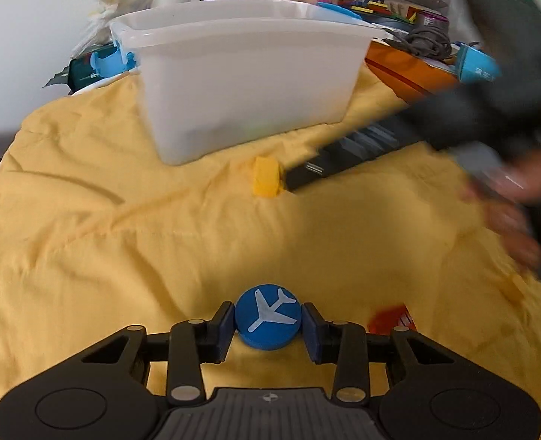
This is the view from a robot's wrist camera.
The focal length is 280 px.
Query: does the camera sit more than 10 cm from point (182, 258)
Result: Yes.
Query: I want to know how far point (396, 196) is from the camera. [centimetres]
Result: 24.0 cm.
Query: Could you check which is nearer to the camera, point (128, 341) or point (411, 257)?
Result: Point (128, 341).
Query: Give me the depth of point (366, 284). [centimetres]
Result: 17.7 cm.
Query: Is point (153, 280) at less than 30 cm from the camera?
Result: Yes.
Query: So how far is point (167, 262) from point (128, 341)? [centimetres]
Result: 10.3 cm.
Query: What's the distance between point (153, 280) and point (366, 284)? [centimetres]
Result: 14.0 cm.
